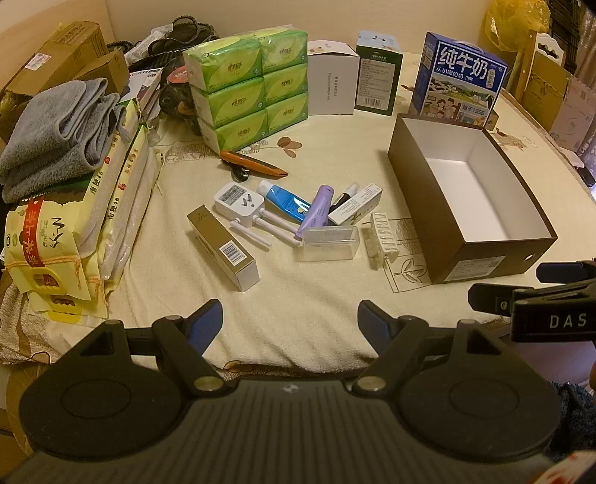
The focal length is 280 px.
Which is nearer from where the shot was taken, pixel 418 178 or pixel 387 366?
pixel 387 366

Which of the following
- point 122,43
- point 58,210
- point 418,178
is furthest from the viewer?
point 122,43

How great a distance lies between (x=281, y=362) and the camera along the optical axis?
0.355 m

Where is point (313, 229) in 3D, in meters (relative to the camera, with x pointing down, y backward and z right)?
(-0.010, -0.412, 0.035)

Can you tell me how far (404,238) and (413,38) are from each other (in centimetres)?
129.4

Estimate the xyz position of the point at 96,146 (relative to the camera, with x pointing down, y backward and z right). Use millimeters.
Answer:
(-148, -356, -316)

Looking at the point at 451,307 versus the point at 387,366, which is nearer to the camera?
the point at 387,366

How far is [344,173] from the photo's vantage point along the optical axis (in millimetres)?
569

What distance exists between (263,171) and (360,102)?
0.398 m

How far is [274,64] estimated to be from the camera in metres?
0.517

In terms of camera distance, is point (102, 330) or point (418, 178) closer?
point (102, 330)

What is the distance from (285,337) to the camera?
0.373 metres

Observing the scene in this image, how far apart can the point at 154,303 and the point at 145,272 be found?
0.066m

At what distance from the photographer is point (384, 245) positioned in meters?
0.407

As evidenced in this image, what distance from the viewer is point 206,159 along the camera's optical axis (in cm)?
60.2

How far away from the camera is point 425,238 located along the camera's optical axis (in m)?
0.440

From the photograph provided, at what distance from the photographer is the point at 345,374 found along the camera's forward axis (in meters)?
0.372

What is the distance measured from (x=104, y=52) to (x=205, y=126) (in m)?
0.558

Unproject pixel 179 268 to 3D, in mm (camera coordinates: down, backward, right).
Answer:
(52, -436, -184)

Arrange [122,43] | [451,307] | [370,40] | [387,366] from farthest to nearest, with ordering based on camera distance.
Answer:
1. [122,43]
2. [370,40]
3. [451,307]
4. [387,366]

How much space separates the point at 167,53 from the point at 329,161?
0.686 meters

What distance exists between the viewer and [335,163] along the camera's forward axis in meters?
0.586

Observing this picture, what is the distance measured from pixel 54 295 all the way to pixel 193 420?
498 mm
